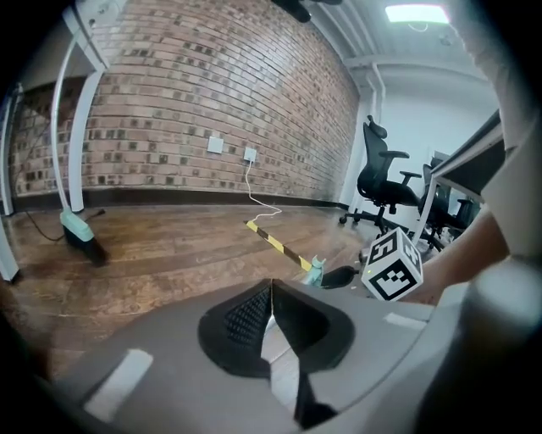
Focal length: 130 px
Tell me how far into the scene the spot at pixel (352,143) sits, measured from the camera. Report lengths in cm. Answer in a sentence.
The spot at pixel (352,143) lies at roughly 192.7 centimeters from the camera.
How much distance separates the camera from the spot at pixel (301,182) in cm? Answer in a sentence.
The depth of the spot at pixel (301,182) is 135.5 centimeters.
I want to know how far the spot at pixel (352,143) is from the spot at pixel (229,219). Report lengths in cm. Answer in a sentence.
The straight-line distance between the spot at pixel (352,143) and the spot at pixel (229,219) is 255.0 centimeters.
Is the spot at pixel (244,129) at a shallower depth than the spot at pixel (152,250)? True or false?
false
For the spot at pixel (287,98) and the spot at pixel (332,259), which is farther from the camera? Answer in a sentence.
Between the spot at pixel (287,98) and the spot at pixel (332,259), the more distant from the lens is the spot at pixel (287,98).
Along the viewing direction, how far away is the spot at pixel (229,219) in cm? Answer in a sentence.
From the viewpoint of this photo, the spot at pixel (229,219) is 65.4 centimeters away.
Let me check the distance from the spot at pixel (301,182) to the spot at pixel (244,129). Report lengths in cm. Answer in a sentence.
The estimated distance from the spot at pixel (244,129) to the spot at pixel (301,182) is 82.1 centimeters.
